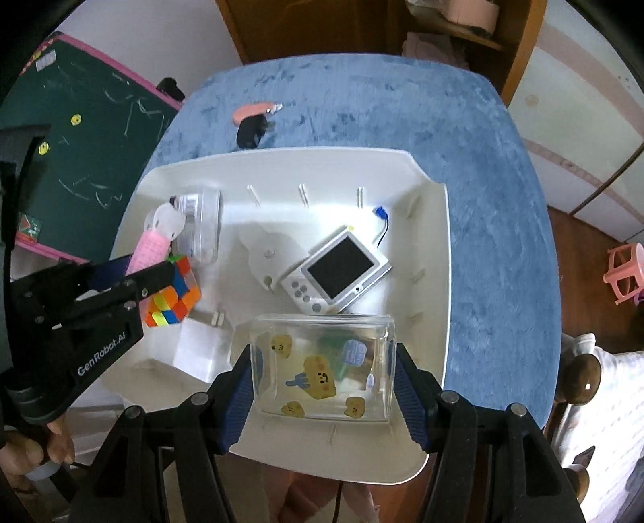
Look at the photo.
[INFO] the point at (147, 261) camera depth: 137 mm
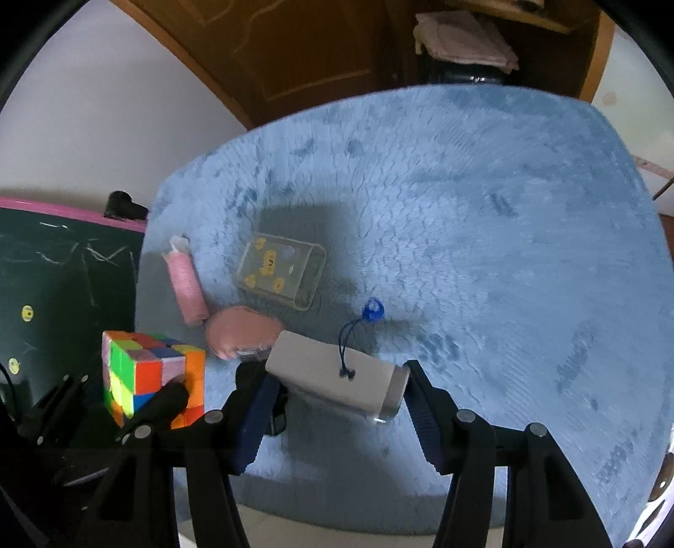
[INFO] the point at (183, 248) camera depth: 240 mm
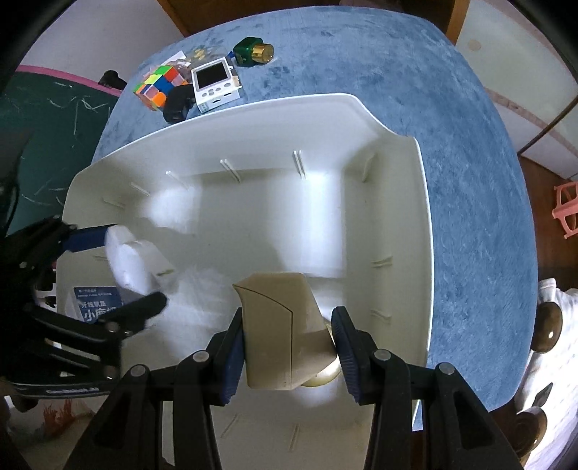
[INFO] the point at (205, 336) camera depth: 180 mm
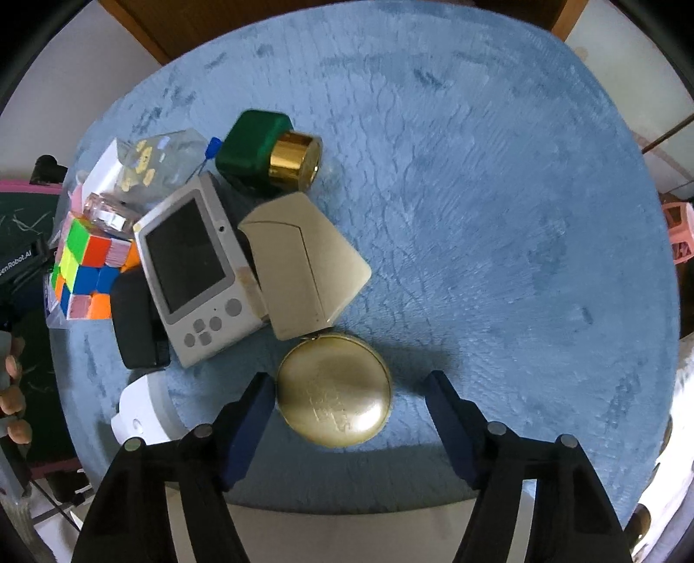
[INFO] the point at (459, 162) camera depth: 118 mm
